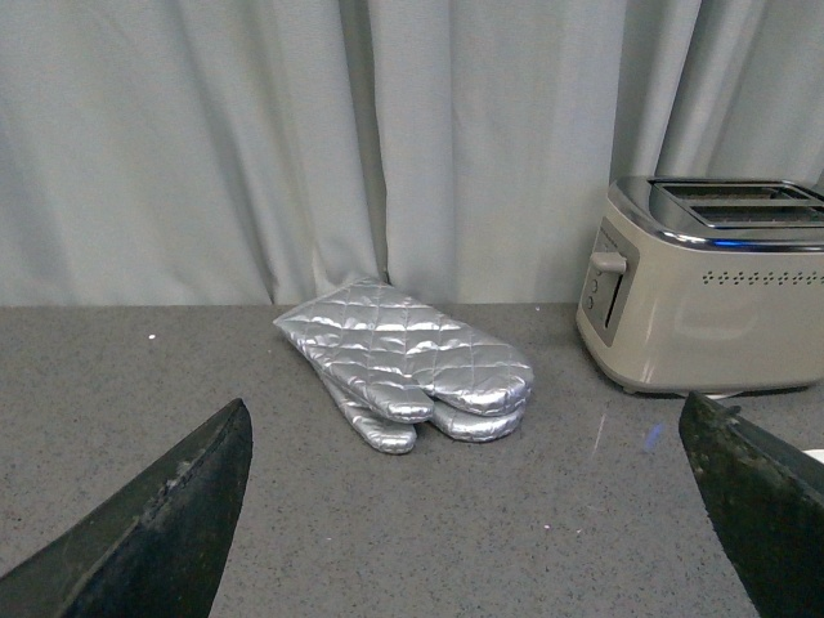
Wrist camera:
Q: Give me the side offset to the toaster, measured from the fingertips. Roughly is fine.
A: 250 mm right.
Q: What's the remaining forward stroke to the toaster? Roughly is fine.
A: 324 mm.
